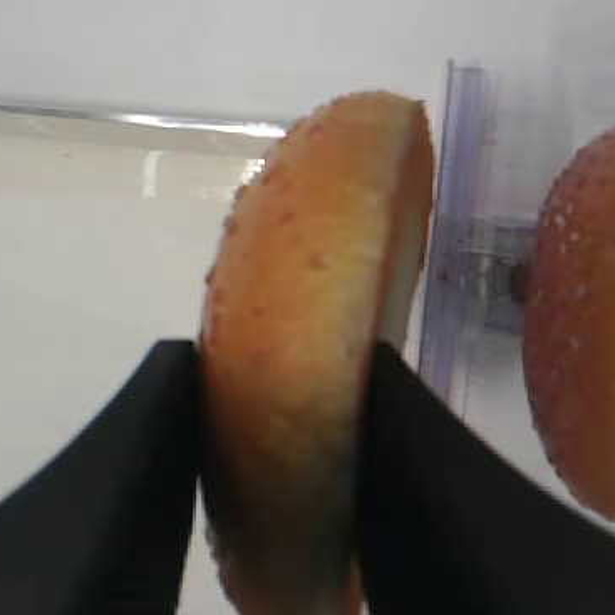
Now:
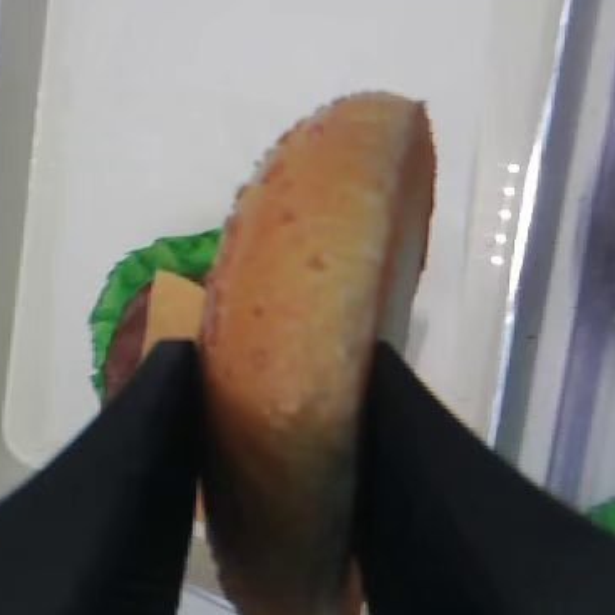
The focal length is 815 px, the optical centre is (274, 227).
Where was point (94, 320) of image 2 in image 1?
out of view
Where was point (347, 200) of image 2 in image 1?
moved
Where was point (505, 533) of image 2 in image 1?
on the gripper
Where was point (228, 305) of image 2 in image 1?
moved
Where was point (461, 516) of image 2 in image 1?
on the gripper
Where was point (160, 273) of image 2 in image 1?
out of view
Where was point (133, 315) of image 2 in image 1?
out of view
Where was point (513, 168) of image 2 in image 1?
hidden
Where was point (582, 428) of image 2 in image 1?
out of view
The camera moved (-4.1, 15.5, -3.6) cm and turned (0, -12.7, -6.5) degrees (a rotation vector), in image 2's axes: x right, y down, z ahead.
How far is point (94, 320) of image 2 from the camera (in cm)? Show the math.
Same point in image 1: out of view, so can't triangulate
Depth by eye ≈ 36.8 cm
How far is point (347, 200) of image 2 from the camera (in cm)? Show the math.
Same point in image 1: it moved, so can't triangulate
Depth by eye ≈ 10.5 cm
